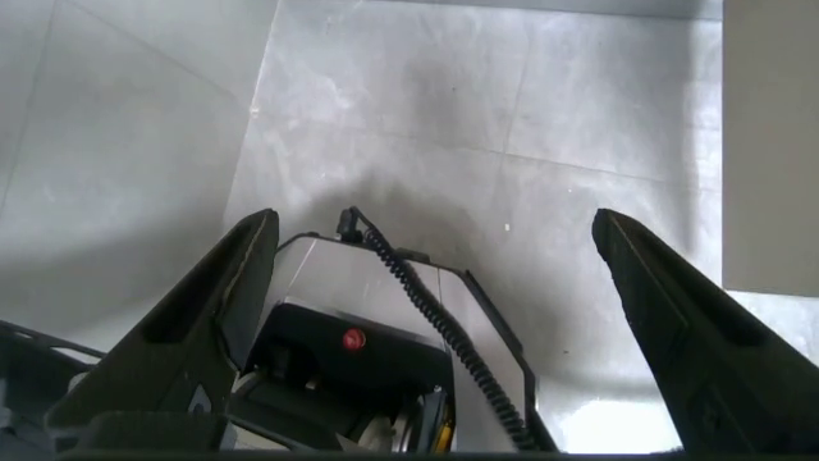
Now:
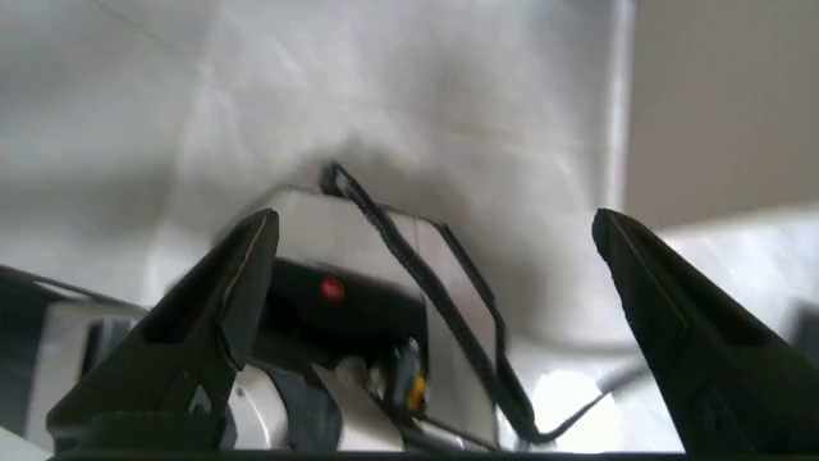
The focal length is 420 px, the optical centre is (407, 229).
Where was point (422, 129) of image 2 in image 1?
[486, 166]
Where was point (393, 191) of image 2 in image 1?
[456, 230]
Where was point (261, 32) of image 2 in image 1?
[311, 71]
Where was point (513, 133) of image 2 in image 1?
[585, 167]
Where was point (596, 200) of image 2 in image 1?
[683, 236]
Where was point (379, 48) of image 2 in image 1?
[436, 82]
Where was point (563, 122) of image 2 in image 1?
[640, 153]
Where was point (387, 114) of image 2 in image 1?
[447, 151]
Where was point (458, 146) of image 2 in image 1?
[526, 182]
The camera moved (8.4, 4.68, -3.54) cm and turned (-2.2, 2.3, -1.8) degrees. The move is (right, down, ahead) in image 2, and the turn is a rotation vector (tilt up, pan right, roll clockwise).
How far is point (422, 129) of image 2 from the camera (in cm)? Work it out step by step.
In image 1: (486, 166)
Lens distortion: small
Without the rotation = (486, 166) rotated by (2.2, -2.3, 1.8) degrees = (471, 152)
Disparity in x = 471 - 422 = 49 px
Pixels from centre = 471 - 407 = 64 px
Depth = (focal length * move right - pixels from centre * move ahead) / disparity = (420 * 8.4 - 64 * (-3.54)) / 49 = (3528 - (-226.56)) / 49 = 3754.56 / 49 = 76.6 cm
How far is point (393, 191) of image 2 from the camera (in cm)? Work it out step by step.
In image 1: (456, 230)
Lens distortion: small
Without the rotation = (456, 230) rotated by (2.2, -2.3, 1.8) degrees = (439, 215)
Disparity in x = 439 - 393 = 46 px
Pixels from centre = 439 - 407 = 32 px
Depth = (focal length * move right - pixels from centre * move ahead) / disparity = (420 * 8.4 - 32 * (-3.54)) / 46 = (3528 - (-113.28)) / 46 = 3641.28 / 46 = 79.2 cm
